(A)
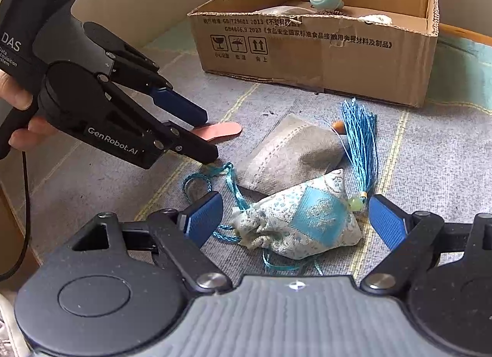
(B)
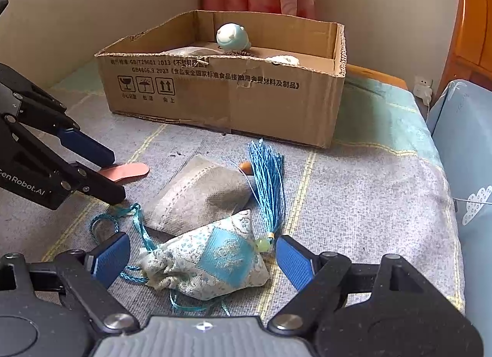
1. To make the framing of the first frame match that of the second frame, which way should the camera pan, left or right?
right
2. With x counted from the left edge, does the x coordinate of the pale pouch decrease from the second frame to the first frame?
no
